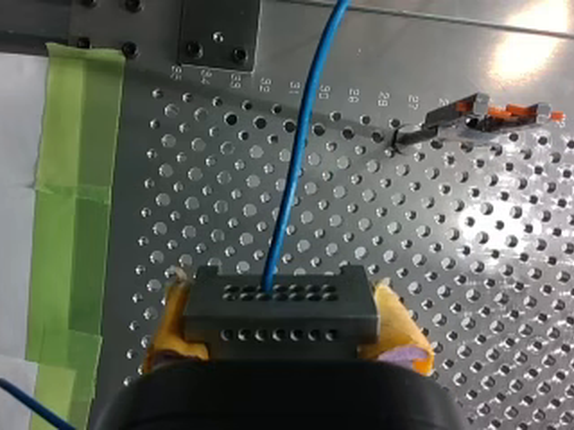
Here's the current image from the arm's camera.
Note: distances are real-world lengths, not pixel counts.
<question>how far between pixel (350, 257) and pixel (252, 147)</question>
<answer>~10.1 cm</answer>
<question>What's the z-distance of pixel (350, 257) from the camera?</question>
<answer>~37.4 cm</answer>
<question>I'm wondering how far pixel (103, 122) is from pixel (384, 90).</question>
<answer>~19.0 cm</answer>
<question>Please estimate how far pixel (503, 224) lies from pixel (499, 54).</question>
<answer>~11.4 cm</answer>
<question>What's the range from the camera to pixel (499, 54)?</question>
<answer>~36.8 cm</answer>
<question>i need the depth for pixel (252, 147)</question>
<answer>~36.7 cm</answer>
